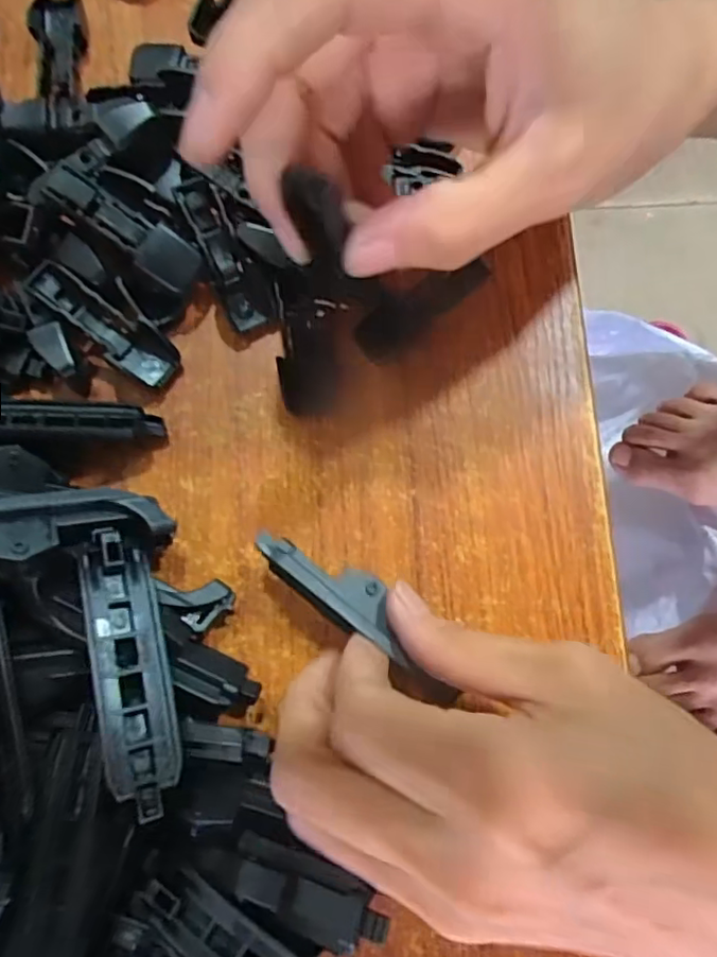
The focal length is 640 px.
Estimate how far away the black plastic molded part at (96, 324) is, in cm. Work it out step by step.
Opposite edges: (41, 264), (171, 381)
Actual span ~ 5.8 cm
Span in pixels = sqrt((171 - 41)**2 + (381 - 264)**2) = 175 px
Distance = focal length * actual span / span in pixels = 640 * 5.8 / 175 = 21.2 cm
